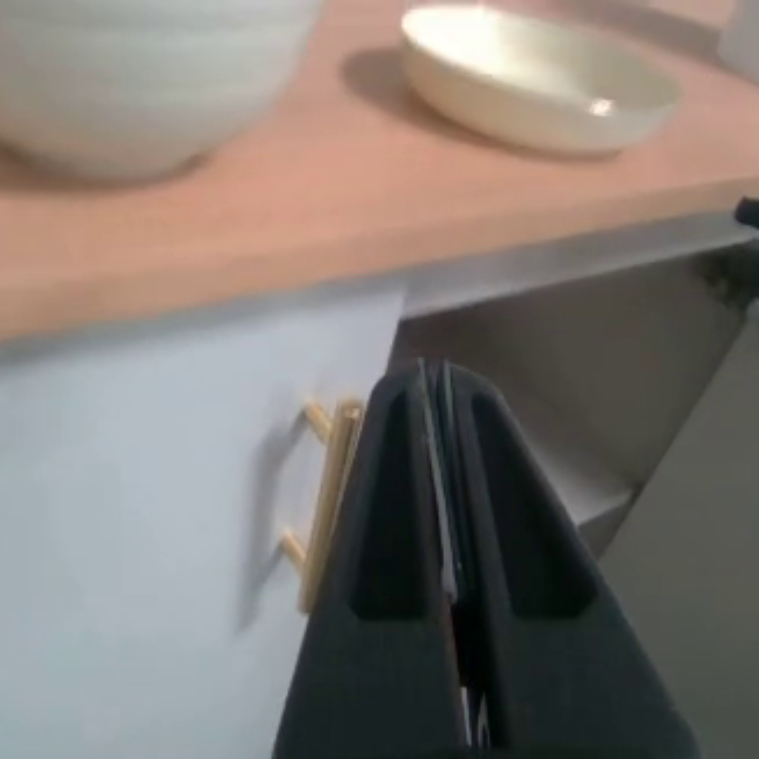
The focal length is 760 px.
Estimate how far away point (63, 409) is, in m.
0.258
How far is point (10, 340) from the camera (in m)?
0.217
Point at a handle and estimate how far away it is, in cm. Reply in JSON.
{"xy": [337, 428], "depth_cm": 33.4}
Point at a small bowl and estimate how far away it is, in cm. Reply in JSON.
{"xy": [516, 59], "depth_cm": 40.8}
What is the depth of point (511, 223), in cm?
31.8
